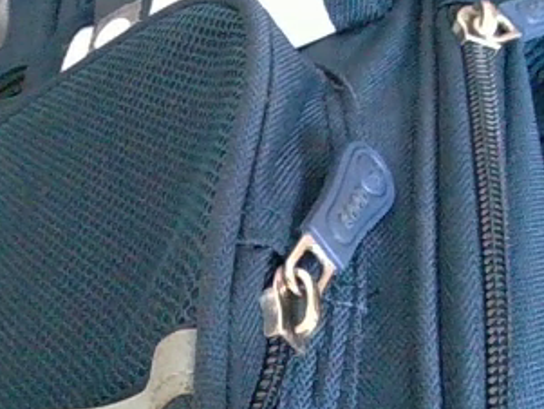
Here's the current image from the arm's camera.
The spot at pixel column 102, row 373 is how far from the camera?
12.5 centimeters

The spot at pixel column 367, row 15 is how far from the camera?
17.3 centimeters

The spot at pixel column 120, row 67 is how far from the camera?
14.6 centimeters

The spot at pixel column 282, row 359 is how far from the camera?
10.9 centimeters

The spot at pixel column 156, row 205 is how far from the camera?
12.8 centimeters

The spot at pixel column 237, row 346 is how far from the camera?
10.5 centimeters

